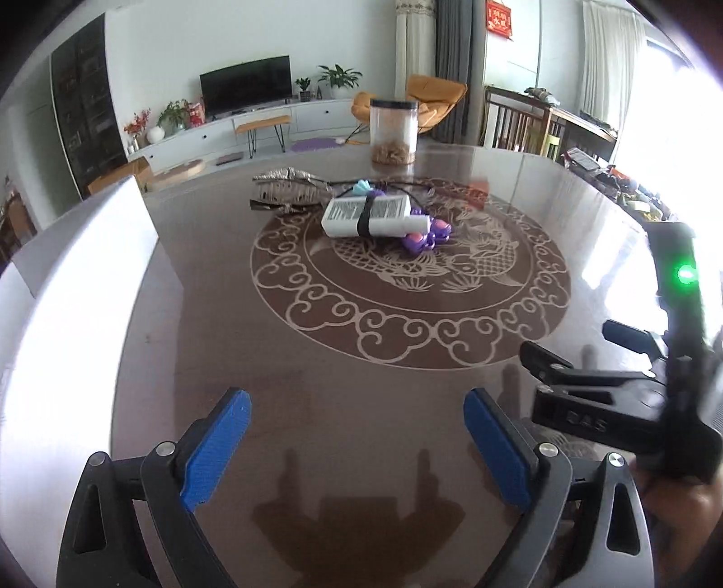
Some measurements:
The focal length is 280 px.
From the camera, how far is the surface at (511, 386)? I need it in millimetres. 167 millimetres.
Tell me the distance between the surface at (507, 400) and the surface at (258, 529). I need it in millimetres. 173 millimetres.
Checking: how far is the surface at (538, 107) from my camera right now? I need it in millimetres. 1371 millimetres.
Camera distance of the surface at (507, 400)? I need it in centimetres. 16.0 centimetres.
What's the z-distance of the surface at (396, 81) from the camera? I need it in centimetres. 207.5 centimetres.
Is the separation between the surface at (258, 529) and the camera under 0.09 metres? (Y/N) N.
